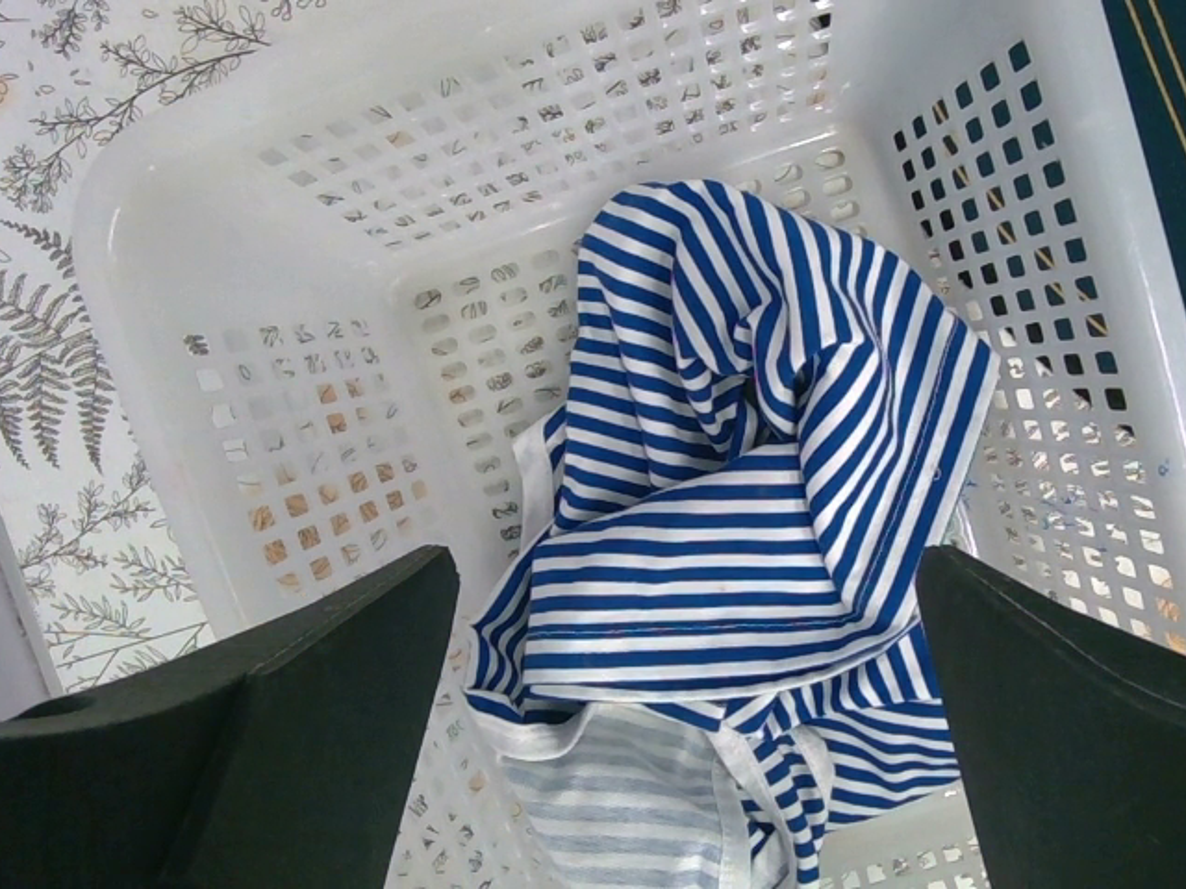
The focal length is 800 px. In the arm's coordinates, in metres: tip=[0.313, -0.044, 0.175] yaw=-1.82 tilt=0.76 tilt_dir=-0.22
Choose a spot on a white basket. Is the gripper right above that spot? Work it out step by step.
White basket: at (336, 217)
Where the gripper would land: (705, 465)
Error right in the image ~ -0.120 m
Error up in the image ~ 0.082 m
Image right, in the arm's axes = (cos(yaw), sin(yaw)) = (cos(-1.82), sin(-1.82)) = (-0.247, -0.969)
Image up, in the arm's axes = (-sin(yaw), cos(yaw)) = (0.969, -0.247)
Move = error right * image right + error up * image up = -0.120 * (-0.247, -0.969) + 0.082 * (0.969, -0.247) = (0.109, 0.096) m
Target = tip + move = (0.313, -0.044) + (0.109, 0.096) = (0.422, 0.052) m
Length of the move = sqrt(0.109**2 + 0.096**2) = 0.145 m
Lined up (within 0.02 m)? 0.145 >= 0.02, so no
